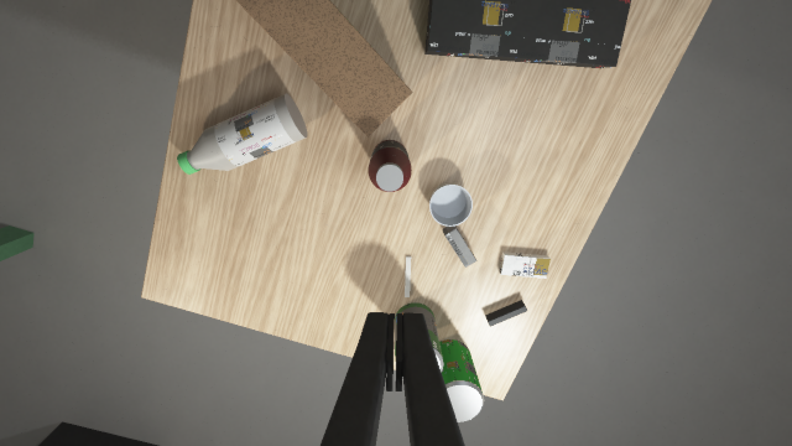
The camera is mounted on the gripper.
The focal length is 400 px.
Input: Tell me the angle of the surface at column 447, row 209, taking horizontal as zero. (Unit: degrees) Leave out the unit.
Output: 1
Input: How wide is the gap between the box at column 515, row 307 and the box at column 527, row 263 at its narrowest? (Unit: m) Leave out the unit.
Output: 0.046
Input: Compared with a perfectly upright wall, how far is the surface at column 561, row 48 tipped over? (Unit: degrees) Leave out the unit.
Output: 90
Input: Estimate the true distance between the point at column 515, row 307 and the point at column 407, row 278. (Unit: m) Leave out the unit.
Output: 0.179
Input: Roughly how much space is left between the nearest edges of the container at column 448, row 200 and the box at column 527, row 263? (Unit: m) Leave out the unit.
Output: 0.092
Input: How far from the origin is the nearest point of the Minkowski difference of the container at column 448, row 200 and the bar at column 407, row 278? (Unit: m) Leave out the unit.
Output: 0.077
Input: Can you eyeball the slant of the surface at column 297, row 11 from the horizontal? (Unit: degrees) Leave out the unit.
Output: 0
